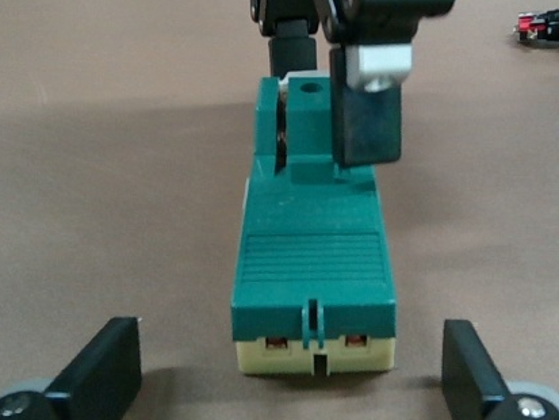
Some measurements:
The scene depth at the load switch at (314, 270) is 5.6 inches.
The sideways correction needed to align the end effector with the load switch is 0.3 inches to the right.
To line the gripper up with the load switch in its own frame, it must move 1.3 inches up.
